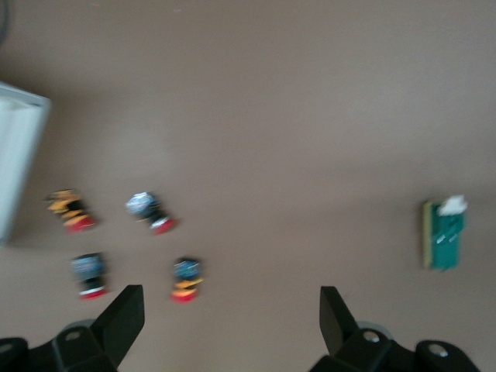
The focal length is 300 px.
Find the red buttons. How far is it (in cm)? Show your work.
Location: (162, 214)
Endpoints: (132, 195), (170, 228)
Span in pixels = sqrt((170 - 132)**2 + (228 - 195)**2) = 50 px
Real span ~ 8.6 cm
Depth = focal length * real span / span in pixels = 300 * 8.6 / 50 = 51.6 cm
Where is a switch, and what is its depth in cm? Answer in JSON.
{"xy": [444, 234], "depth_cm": 52.9}
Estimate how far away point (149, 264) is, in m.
0.562
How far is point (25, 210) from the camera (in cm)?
54.5
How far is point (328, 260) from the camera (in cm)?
56.7
